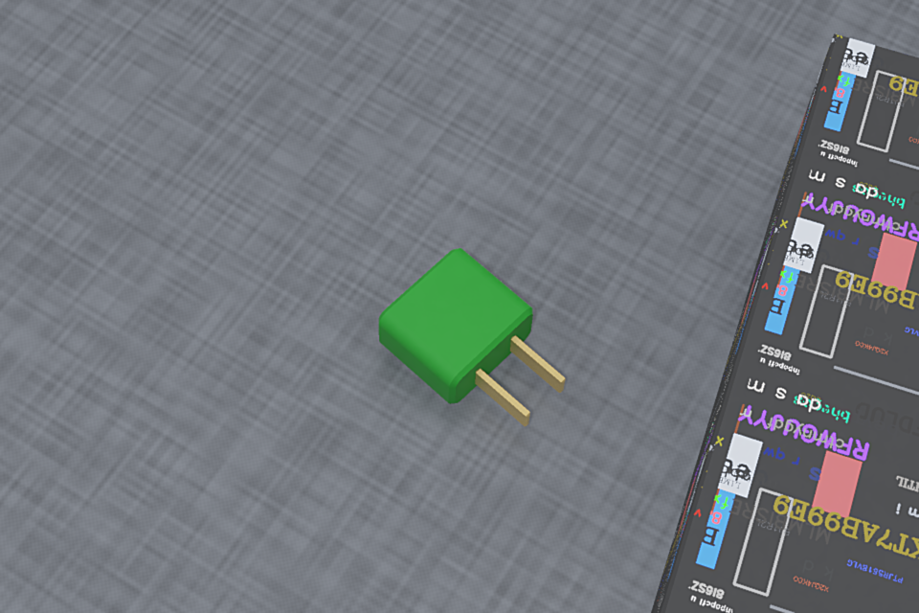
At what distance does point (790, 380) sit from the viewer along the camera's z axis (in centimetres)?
34.6

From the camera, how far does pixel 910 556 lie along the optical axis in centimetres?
32.8

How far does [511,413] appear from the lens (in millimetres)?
401

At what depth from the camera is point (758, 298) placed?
35.5cm

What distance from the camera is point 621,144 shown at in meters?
0.445

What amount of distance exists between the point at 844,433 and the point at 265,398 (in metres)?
0.145

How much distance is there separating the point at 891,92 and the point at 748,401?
0.089 meters

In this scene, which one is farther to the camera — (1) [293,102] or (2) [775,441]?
(1) [293,102]

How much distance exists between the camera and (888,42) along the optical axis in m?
0.463

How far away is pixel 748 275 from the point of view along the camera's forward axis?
0.427m

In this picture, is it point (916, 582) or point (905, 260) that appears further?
point (905, 260)

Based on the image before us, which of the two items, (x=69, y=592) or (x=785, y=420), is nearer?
(x=785, y=420)

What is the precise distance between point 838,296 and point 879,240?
18mm

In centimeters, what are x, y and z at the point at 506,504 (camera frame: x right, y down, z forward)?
(1.2, 4.8, 39.6)

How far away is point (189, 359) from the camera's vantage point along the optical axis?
1.352ft

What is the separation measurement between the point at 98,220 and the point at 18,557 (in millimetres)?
94

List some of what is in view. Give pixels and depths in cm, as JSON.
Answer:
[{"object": "charger", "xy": [462, 331], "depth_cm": 40.0}]

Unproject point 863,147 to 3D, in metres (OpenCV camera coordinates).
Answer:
(0.093, -0.036, 0.374)
